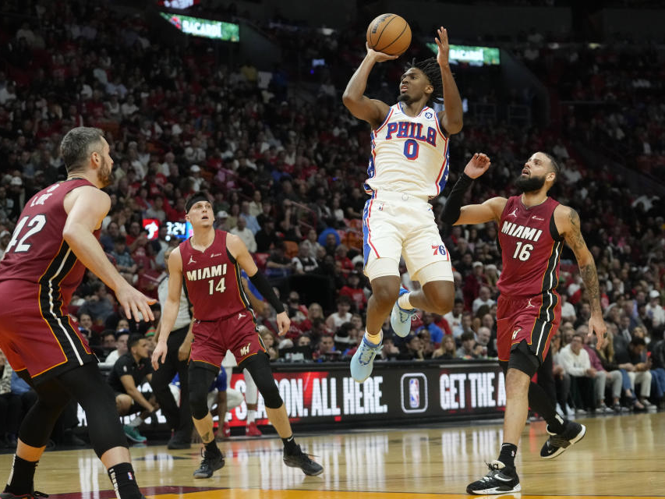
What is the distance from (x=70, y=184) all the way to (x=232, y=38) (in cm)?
2229

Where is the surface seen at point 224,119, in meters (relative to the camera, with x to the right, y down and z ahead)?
(-2.39, -2.89, 21.24)

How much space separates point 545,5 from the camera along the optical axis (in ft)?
111

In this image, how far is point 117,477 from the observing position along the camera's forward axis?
14.7 feet

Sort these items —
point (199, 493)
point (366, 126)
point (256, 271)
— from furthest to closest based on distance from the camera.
point (366, 126) → point (256, 271) → point (199, 493)

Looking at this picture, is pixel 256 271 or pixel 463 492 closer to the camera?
pixel 463 492

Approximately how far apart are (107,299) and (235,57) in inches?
566

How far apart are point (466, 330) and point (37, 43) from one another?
10.4 metres

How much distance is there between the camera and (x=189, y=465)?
851cm

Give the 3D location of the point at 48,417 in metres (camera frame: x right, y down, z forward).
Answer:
(-1.55, 0.92, 5.21)

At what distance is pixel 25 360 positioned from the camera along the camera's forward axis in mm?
4745

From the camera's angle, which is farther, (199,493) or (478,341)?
(478,341)

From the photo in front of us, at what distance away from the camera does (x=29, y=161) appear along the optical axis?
1582 cm

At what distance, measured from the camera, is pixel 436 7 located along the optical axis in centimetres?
3205

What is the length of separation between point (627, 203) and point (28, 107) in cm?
1683

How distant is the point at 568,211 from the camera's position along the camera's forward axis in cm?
683

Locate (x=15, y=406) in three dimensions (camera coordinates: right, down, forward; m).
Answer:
(-3.67, 1.82, 11.04)

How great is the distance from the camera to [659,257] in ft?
77.1

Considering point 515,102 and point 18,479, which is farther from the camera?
point 515,102

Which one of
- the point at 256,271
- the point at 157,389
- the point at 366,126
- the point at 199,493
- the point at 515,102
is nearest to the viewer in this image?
the point at 199,493

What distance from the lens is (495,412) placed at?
15.5m

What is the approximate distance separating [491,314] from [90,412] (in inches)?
510

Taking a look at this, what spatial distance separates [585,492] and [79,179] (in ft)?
11.3
